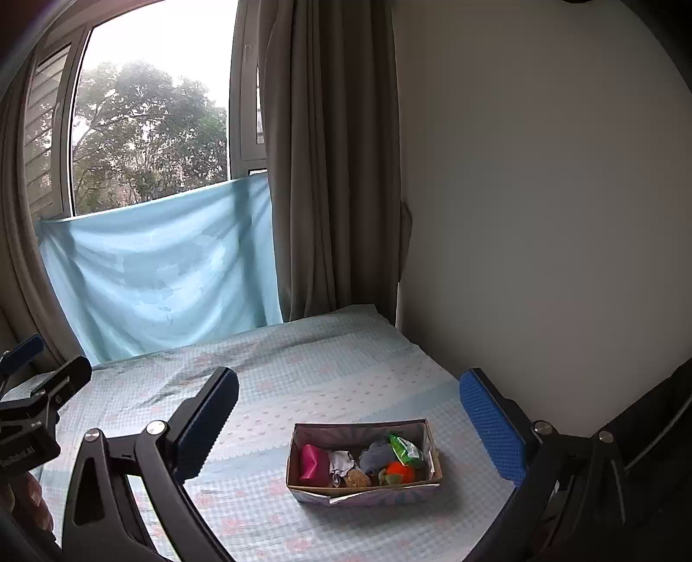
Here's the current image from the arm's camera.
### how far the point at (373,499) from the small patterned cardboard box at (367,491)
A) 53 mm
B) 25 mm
A) 53 mm

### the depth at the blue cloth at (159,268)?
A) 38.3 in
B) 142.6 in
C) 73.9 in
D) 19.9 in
A) 38.3 in

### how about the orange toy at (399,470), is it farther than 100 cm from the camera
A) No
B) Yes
A) No

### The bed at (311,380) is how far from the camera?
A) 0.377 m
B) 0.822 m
B) 0.822 m

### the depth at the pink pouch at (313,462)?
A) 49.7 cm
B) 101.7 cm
A) 49.7 cm

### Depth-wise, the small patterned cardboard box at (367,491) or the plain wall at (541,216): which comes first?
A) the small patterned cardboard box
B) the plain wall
A) the small patterned cardboard box

